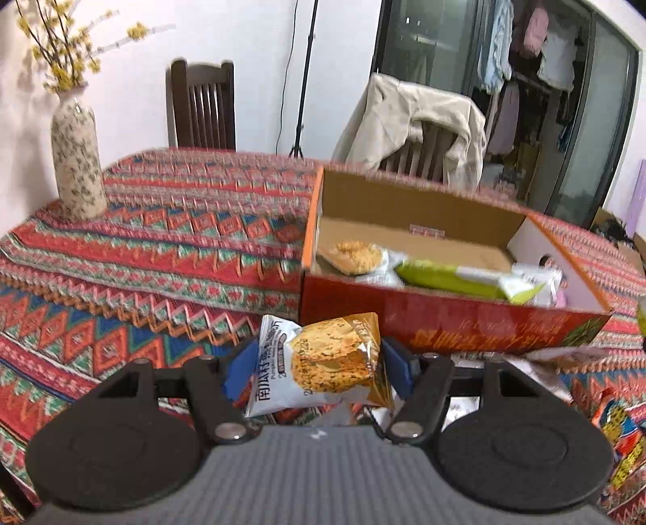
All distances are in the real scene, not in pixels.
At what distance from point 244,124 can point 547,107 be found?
3808mm

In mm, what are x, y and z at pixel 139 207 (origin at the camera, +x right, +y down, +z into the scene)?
(-260, -89, 374)

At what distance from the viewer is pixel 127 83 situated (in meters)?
0.465

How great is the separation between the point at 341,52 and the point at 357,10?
0.316 meters

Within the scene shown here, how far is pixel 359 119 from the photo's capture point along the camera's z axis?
1063 millimetres

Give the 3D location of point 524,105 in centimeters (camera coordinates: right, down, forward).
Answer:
(242.3, -193.2, 256.3)

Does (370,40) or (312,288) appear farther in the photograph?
(370,40)

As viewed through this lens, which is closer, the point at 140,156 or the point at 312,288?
the point at 312,288

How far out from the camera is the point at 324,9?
124.3 cm

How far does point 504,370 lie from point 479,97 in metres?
3.362

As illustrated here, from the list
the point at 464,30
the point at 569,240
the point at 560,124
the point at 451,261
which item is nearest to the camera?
the point at 451,261

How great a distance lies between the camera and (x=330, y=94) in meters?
1.582

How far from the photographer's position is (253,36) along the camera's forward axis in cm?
99.2

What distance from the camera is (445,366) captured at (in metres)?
0.091

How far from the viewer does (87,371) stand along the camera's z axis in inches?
6.65

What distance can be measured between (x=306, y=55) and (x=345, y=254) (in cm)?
161.3

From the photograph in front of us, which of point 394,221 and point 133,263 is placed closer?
point 133,263

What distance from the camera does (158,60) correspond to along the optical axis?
53.5 cm

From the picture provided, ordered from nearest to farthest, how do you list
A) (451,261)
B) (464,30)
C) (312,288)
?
(312,288) → (451,261) → (464,30)

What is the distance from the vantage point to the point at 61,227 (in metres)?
0.309

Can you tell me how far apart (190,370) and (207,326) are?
0.152 metres

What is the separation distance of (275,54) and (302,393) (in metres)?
1.648

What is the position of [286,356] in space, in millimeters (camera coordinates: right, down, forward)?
(-15, 39, 131)
